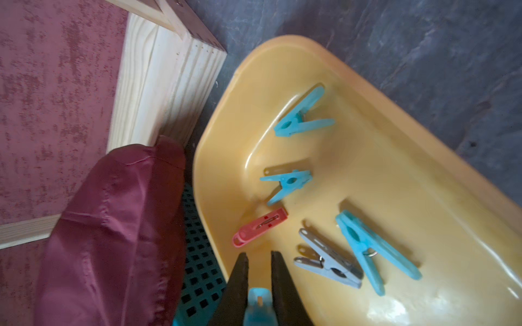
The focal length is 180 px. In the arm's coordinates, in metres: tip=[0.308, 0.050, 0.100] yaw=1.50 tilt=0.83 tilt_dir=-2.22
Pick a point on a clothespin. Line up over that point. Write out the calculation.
Clothespin: at (258, 306)
Going straight down, the gripper lands at: (327, 218)
Offset right in the picture ≈ 0.018 m, ignoring height (the point only appears left of the landing spot because of the viewpoint)
Offset up in the picture ≈ 0.000 m
Picture right, in the arm's axes = (cos(yaw), sin(yaw)) = (cos(1.50), sin(1.50)) = (0.071, 0.997)
Picture up, in the arm's axes = (-sin(yaw), cos(yaw)) = (-0.997, 0.071)
Move = offset right × picture right + offset up × picture up = 0.018 × (0.071, 0.997) + 0.000 × (-0.997, 0.071) = (0.001, 0.018) m
New position = tip + move = (0.308, 0.050) + (0.001, 0.018) = (0.309, 0.068) m
Length of the move = √(0.001² + 0.018²) = 0.018 m
Lined up before moving (within 0.02 m)? 0.018 < 0.02, so yes
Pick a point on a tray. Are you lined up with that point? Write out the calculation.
Tray: at (423, 183)
Going straight down, the gripper lands at: (327, 218)
Offset right in the picture ≈ 0.062 m
Offset up in the picture ≈ 0.035 m
Picture right, in the arm's axes = (cos(yaw), sin(yaw)) = (cos(1.50), sin(1.50)) = (0.071, 0.997)
Picture up, in the arm's axes = (-sin(yaw), cos(yaw)) = (-0.997, 0.071)
Move = offset right × picture right + offset up × picture up = 0.062 × (0.071, 0.997) + 0.035 × (-0.997, 0.071) = (-0.030, 0.064) m
New position = tip + move = (0.308, 0.050) + (-0.030, 0.064) = (0.278, 0.114) m
Length of the move = √((-0.030)² + 0.064²) = 0.071 m
Lined up (within 0.02 m)? 0.071 ≥ 0.02, so no
